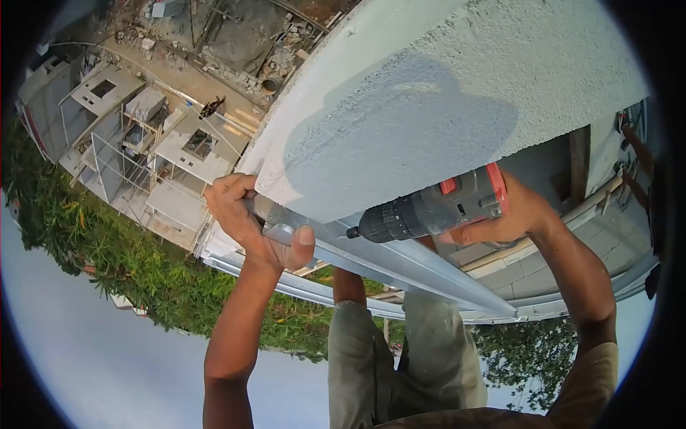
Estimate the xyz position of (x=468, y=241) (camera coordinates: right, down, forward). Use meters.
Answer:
(0.121, 0.030, 0.167)

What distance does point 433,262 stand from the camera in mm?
397

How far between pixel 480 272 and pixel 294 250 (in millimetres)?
1590

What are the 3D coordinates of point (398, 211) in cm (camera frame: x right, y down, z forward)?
(5.7, 0.3, 18.7)

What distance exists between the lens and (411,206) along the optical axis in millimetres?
178

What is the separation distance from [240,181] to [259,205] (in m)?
0.045

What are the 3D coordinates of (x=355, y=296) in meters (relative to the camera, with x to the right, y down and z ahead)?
(0.069, 0.274, 0.641)

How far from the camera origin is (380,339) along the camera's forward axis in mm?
495

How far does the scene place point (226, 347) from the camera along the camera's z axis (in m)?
0.229

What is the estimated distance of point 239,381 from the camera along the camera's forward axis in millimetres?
236

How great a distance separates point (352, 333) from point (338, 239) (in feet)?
1.295

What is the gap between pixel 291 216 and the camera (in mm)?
241

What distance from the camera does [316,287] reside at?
1112mm

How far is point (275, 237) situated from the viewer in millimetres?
208

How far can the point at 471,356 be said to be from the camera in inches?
11.52

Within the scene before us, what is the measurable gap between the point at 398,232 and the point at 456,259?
6.131 feet
